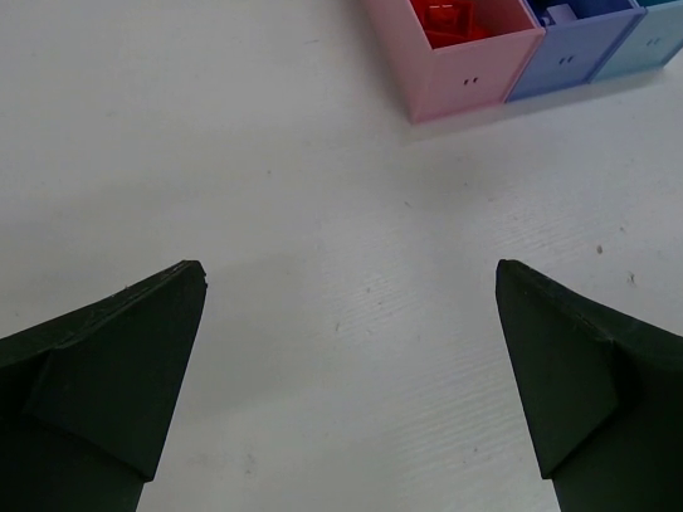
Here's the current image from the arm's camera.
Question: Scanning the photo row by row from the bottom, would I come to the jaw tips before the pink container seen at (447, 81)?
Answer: yes

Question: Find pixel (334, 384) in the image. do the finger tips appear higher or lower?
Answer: higher

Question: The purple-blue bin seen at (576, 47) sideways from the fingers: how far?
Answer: right by 14.8 centimetres

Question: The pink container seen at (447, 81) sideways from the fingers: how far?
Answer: right by 5.9 centimetres

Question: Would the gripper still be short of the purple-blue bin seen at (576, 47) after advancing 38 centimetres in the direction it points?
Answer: no

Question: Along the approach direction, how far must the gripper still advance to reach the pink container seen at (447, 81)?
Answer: 18.4 centimetres

